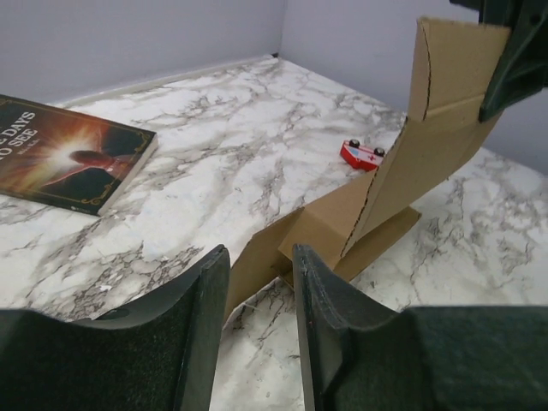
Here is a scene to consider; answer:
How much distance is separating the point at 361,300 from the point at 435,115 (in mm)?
162

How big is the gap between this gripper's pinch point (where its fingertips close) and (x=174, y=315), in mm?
77

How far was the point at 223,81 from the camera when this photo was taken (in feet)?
2.118

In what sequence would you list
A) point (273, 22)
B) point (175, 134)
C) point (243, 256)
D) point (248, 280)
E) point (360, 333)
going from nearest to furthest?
point (360, 333) → point (243, 256) → point (248, 280) → point (175, 134) → point (273, 22)

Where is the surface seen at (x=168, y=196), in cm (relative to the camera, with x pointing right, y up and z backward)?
(-12.3, 1.5, -37.8)

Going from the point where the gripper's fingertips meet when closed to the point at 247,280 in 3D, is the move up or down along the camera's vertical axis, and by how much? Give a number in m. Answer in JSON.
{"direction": "down", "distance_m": 0.035}

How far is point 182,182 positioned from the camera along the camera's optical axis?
0.401 meters

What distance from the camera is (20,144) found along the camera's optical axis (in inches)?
15.08

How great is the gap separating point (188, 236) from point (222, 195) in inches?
2.98

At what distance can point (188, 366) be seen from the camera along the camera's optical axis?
0.083 meters

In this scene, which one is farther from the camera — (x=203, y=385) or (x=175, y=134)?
(x=175, y=134)

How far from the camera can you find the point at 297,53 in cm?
83.9

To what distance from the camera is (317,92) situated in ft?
2.263

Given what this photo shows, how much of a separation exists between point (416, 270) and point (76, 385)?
36.7cm

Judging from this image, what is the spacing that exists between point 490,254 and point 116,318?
444mm

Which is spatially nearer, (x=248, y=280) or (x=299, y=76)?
(x=248, y=280)

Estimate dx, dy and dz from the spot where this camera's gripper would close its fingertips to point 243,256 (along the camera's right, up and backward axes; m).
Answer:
(-0.015, -0.012, -0.074)

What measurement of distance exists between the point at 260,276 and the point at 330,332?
215mm

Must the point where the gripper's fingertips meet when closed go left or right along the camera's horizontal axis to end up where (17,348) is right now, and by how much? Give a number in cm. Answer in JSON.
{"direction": "left", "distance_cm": 1.9}

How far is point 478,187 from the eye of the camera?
0.519m

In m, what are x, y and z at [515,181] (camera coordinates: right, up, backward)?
(0.402, 0.049, -0.559)

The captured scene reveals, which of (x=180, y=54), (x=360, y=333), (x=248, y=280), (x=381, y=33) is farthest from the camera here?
(x=381, y=33)

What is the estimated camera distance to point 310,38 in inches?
31.59

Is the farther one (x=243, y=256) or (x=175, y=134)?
(x=175, y=134)

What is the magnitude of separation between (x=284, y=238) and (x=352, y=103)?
50.8 cm

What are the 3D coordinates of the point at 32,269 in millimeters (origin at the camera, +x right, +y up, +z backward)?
(-208, -50, -282)

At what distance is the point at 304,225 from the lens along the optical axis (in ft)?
0.835
